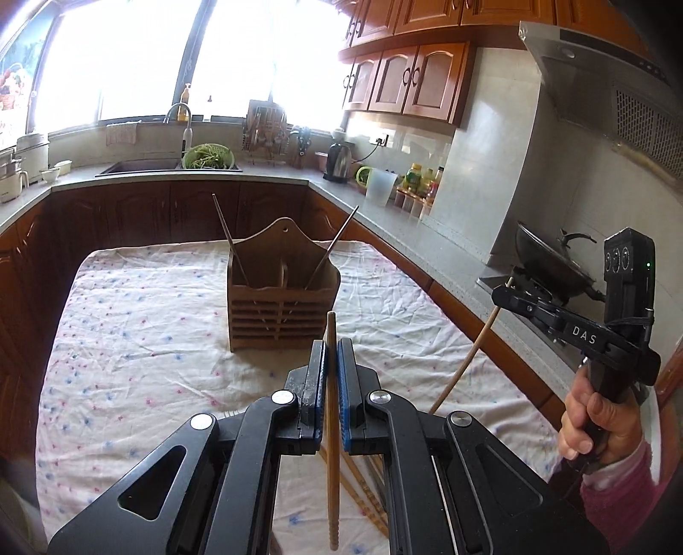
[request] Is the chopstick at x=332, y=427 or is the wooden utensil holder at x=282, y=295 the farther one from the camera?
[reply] wooden utensil holder
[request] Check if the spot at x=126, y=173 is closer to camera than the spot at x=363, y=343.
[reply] No.
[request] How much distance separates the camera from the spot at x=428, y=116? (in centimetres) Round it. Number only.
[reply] 92
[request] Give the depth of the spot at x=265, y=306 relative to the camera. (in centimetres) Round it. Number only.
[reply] 34
